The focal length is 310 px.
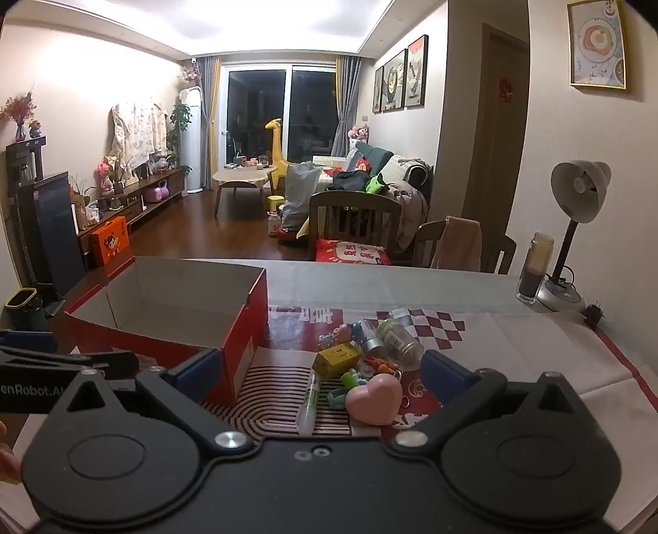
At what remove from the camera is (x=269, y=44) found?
11.154 ft

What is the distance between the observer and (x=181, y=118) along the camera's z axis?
3.71 meters

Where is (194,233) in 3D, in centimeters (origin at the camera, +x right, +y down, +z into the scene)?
(-130.7, -49.5, 291.2)

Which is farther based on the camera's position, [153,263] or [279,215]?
[279,215]

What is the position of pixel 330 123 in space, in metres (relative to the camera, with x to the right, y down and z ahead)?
(0.125, -2.562, 4.471)

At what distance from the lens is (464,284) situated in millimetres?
722

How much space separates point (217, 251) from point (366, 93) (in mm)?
3429

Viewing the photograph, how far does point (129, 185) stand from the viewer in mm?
2905

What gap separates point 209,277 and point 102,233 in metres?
2.36

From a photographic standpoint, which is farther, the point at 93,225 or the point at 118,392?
the point at 93,225

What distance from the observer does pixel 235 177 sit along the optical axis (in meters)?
3.33

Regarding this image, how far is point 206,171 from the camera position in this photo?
448.8cm

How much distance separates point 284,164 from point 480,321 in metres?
4.27

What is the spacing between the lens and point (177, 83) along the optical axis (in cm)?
360.5

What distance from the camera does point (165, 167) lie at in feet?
12.04

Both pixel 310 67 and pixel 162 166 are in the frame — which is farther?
pixel 310 67

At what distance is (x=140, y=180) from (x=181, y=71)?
2.07 meters

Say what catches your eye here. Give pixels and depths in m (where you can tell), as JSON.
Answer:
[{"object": "grey desk lamp", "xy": [576, 205], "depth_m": 0.486}, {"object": "green label", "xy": [400, 338], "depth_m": 0.460}, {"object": "pink heart-shaped case", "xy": [374, 398], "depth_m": 0.346}, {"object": "tall glass jar", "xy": [534, 267]}, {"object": "yellow toy block", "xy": [335, 362], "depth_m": 0.407}, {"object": "red-and-white patterned cloth", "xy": [263, 410], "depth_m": 0.371}]
